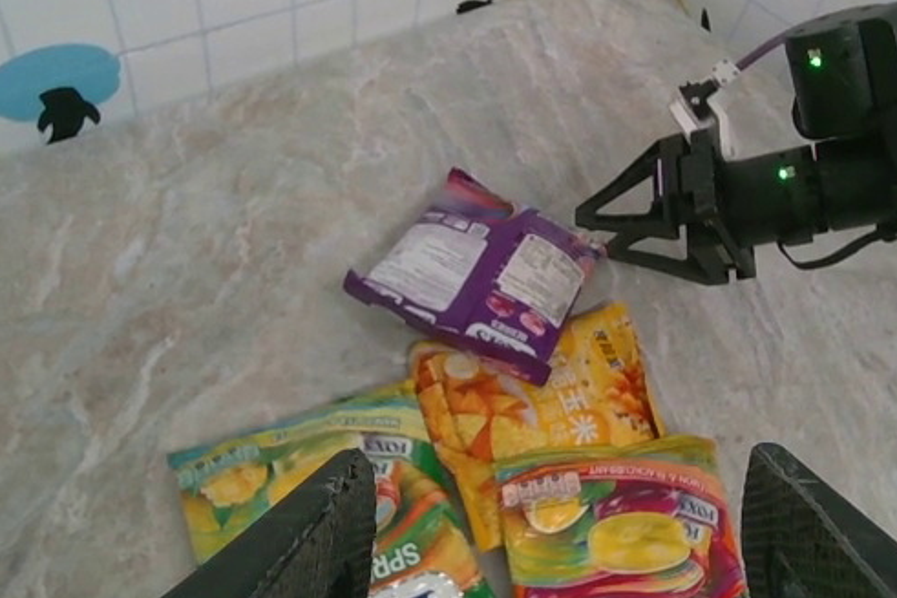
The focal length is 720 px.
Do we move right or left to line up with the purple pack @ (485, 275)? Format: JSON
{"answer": "left"}
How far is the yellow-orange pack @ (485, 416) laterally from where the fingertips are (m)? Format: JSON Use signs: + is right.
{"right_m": -0.040}
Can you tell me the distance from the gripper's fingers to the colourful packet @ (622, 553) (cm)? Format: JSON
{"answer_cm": 30.3}
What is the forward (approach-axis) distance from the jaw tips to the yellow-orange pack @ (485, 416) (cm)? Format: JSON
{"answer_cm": 25.0}
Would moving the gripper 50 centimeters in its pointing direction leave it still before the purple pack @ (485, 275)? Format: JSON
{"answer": false}
